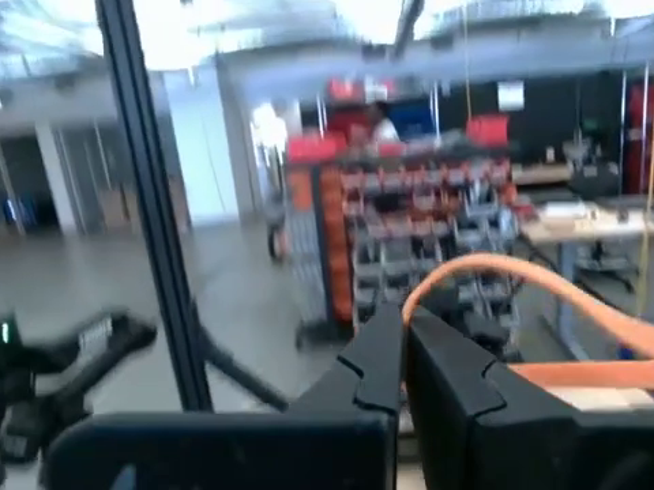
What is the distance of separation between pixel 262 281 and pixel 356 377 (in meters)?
3.806

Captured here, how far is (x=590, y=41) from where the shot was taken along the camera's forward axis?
3.763m

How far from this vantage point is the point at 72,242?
17.718 feet

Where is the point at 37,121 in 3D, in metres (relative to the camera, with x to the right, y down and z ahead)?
(-3.051, -1.303, 4.850)

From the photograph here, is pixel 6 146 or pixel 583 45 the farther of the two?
pixel 6 146

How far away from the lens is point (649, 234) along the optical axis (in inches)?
74.09

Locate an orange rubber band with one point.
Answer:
(559, 306)

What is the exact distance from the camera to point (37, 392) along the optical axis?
0.665 metres

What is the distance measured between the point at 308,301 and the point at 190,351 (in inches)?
83.86

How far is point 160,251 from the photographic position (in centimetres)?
59.3

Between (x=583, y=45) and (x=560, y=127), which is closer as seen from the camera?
(x=560, y=127)

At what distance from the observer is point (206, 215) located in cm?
483.8

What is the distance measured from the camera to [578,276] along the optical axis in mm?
2996

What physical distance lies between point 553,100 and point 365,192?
2335 mm

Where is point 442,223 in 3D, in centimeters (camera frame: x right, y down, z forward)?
(55.1, -10.0, 207.6)

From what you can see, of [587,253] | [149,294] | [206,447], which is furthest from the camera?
[149,294]

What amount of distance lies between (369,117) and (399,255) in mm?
1723

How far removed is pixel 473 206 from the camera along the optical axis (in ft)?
6.636
